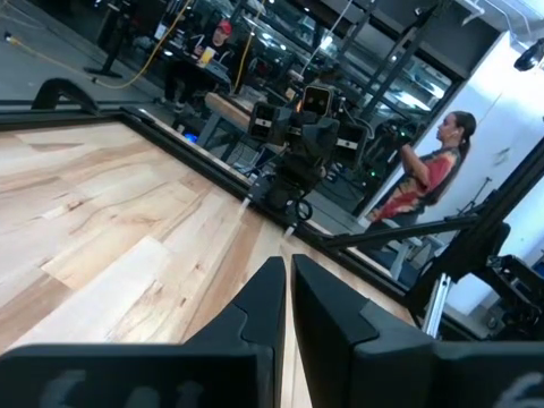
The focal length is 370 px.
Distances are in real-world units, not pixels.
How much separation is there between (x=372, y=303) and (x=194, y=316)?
1.057 ft

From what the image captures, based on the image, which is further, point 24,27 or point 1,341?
point 24,27

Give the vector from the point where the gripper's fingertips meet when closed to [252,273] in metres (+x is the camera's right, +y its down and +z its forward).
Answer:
(-0.033, 0.079, 0.409)

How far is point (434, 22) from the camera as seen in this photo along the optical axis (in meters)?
4.354

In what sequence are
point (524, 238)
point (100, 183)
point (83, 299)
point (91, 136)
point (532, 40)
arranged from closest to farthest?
point (83, 299) → point (100, 183) → point (91, 136) → point (532, 40) → point (524, 238)

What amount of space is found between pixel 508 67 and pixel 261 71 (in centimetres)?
282.1

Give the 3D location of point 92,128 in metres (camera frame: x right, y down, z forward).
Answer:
(-0.312, -0.130, 0.618)

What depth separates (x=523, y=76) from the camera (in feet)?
14.132

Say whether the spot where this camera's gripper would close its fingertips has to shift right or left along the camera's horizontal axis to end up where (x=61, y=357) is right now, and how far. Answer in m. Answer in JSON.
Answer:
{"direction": "left", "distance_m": 0.024}

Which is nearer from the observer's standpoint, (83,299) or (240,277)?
(83,299)

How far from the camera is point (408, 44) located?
4253 mm

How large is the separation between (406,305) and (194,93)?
4277 millimetres

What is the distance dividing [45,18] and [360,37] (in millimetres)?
4175

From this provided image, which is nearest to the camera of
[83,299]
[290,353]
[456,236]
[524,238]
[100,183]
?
[83,299]

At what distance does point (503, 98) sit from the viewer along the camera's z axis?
4386 mm

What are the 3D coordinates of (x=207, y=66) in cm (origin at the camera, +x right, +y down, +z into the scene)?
(-78.3, -167.1, 443.2)

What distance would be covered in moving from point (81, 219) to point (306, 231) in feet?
1.590

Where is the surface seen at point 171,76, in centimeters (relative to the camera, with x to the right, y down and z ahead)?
(-126.5, -160.1, 455.6)

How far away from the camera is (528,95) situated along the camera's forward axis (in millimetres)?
4336

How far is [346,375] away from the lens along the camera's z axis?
61mm

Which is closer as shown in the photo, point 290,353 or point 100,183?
point 290,353

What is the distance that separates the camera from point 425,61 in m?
4.427

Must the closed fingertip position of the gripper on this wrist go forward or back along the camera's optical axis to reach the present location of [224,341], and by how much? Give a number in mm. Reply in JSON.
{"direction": "back", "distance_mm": 52}

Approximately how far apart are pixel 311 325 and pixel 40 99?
2.281ft

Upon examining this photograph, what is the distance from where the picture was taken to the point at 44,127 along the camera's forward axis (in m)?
0.521

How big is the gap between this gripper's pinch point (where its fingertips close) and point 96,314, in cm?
24.8

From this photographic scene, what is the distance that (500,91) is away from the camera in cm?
438.1
